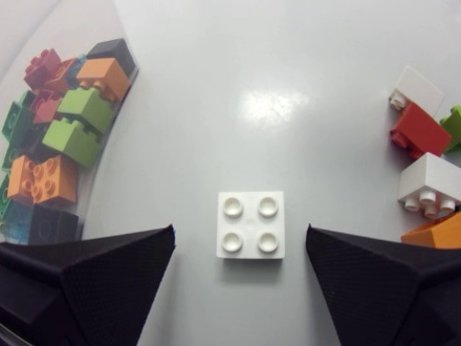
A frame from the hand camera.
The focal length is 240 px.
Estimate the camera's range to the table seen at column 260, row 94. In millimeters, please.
approximately 154 mm
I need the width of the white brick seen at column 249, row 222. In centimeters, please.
approximately 3.1 cm
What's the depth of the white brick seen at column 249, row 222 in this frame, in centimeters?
approximately 10.6 cm
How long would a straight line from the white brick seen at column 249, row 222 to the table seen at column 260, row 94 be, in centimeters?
approximately 8.9 cm
